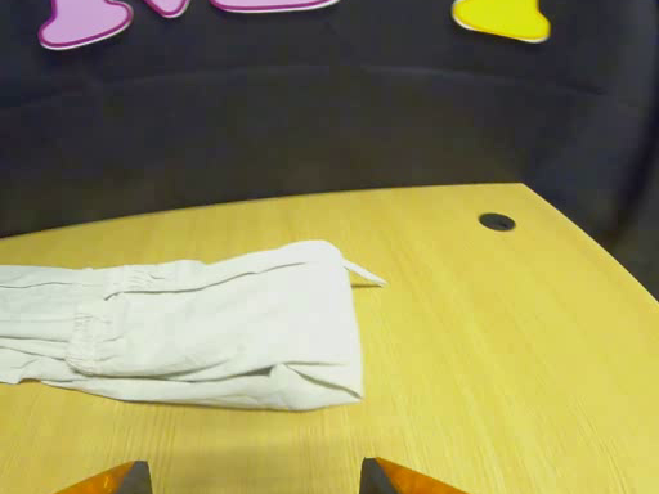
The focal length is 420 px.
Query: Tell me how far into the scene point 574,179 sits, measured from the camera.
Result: ~0.703 meters
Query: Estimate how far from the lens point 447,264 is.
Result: ~0.517 meters
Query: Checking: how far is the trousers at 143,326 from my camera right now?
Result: ~0.385 meters
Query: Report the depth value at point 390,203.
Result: ~0.658 meters
